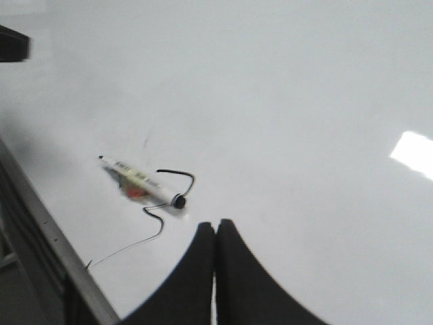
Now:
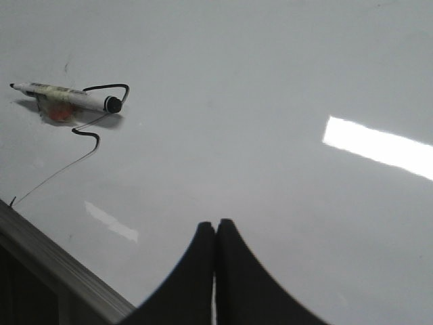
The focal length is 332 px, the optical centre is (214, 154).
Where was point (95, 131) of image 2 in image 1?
[161, 215]
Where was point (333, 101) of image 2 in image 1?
[383, 253]
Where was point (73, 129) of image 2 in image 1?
[143, 208]
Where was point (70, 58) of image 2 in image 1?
[149, 134]
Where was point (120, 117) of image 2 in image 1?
[184, 208]
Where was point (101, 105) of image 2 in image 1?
[170, 200]
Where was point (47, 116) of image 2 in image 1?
[124, 191]
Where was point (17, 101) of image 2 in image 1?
[103, 167]
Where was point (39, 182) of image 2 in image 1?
[111, 252]
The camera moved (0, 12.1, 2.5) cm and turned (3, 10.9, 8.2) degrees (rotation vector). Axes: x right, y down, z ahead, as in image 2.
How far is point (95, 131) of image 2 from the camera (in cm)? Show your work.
Same point in image 1: (161, 215)
Lens distortion: small
Corrected for the turn = (161, 215) rotated by (-3, -10.9, -8.2) degrees = (104, 249)
Parallax in y = 249 - 131 = 118 px
Pixels from centre = 249 - 154 = 95 px
Depth = (focal length * move down - pixels from centre * move ahead) / parallax = (332 * 12.1 - 95 * 2.5) / 118 = (4017.2 - 237.5) / 118 = 3779.7 / 118 = 32.0 cm
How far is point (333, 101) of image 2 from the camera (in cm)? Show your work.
Same point in image 1: (383, 253)
Lens distortion: small
Corrected for the turn = (383, 253) rotated by (-3, -10.9, -8.2) degrees = (324, 244)
Parallax in y = 244 - 101 = 143 px
Pixels from centre = 244 - 154 = 90 px
Depth = (focal length * move down - pixels from centre * move ahead) / parallax = (332 * 12.1 - 90 * 2.5) / 143 = (4017.2 - 225) / 143 = 3792.2 / 143 = 26.5 cm
